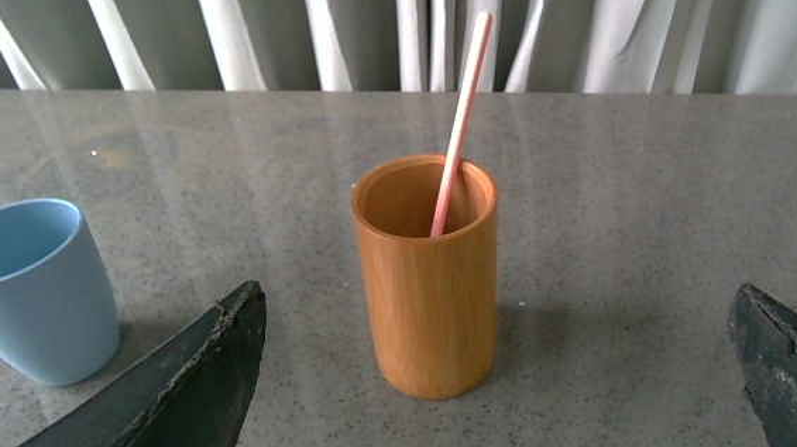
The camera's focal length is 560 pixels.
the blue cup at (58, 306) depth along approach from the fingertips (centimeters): 16.2
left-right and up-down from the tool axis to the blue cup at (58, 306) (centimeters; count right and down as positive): (-23.4, 15.8)
